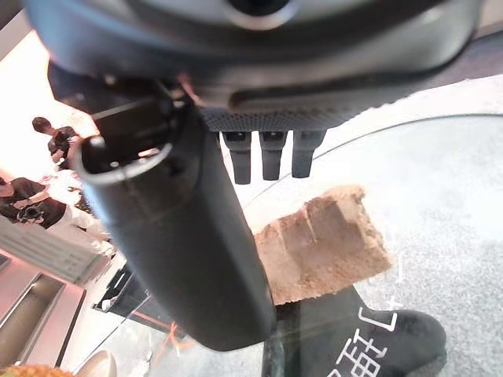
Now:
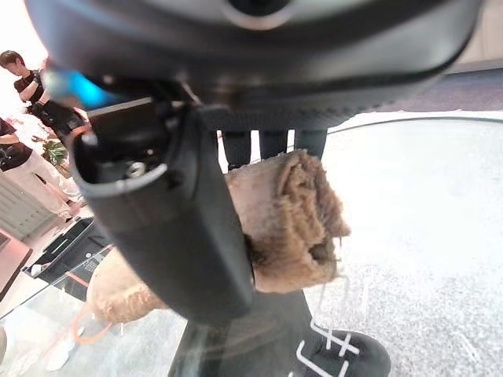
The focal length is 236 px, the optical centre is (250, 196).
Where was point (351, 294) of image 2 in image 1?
[396, 277]
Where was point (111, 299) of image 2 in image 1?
hidden
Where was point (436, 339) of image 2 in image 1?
[486, 305]
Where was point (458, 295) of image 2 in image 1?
[500, 259]
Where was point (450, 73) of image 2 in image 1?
hidden
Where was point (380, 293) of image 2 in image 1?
[424, 271]
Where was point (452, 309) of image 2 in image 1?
[496, 273]
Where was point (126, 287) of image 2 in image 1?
hidden
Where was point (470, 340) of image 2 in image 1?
out of view
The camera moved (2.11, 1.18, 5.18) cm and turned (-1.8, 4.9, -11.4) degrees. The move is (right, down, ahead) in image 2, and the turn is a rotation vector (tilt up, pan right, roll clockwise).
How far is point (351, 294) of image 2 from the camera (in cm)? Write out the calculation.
In image 1: (396, 277)
Lens distortion: small
Without the rotation = (396, 277) rotated by (1.8, -4.9, 11.4) degrees = (351, 289)
Disparity in y = 289 - 294 = -5 px, too small to triangulate
Estimated depth ≈ 47.4 cm
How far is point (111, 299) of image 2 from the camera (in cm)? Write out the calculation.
In image 1: hidden, so can't triangulate
Estimated depth ≈ 14.8 cm
